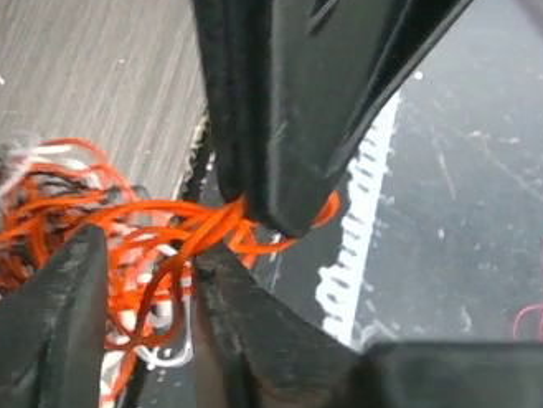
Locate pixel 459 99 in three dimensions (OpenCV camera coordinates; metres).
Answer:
(0.137, -0.078, 0.554)

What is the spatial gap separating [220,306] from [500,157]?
50.5cm

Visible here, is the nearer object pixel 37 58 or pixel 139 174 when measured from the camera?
pixel 37 58

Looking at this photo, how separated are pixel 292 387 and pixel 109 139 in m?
0.325

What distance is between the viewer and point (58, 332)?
9.1cm

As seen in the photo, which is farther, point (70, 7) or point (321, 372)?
point (70, 7)

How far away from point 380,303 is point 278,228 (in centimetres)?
36.1

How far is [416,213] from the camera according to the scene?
0.508m

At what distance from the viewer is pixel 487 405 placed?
0.036 metres

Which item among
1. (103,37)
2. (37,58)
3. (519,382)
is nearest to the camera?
(519,382)

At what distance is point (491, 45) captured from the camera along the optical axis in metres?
0.589

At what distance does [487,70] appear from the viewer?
580 millimetres

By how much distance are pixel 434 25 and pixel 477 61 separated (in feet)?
1.524

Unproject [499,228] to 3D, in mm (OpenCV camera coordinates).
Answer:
(163, 17, 557)

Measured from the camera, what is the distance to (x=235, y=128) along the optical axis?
12.0 cm

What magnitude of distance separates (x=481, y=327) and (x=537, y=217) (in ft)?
0.367

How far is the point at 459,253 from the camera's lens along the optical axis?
1.729ft

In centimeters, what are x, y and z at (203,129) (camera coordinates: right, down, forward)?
(-4.0, -4.4, 41.5)

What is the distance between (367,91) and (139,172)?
0.268 metres

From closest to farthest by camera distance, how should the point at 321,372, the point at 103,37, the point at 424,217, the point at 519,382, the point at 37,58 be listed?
the point at 519,382, the point at 321,372, the point at 37,58, the point at 103,37, the point at 424,217

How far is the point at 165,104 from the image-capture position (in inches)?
15.79

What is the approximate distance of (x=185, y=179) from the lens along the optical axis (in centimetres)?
40.3

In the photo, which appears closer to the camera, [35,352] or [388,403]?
[388,403]
